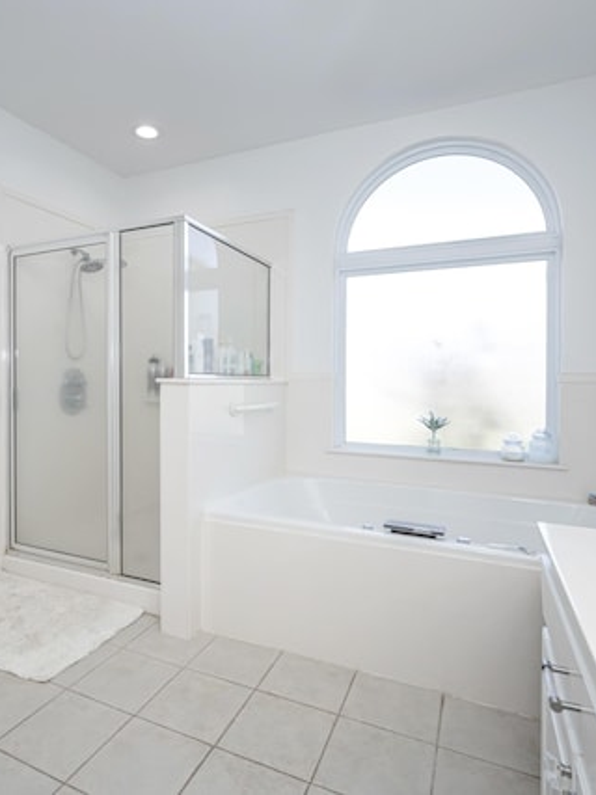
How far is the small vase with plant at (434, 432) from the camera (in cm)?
299.2
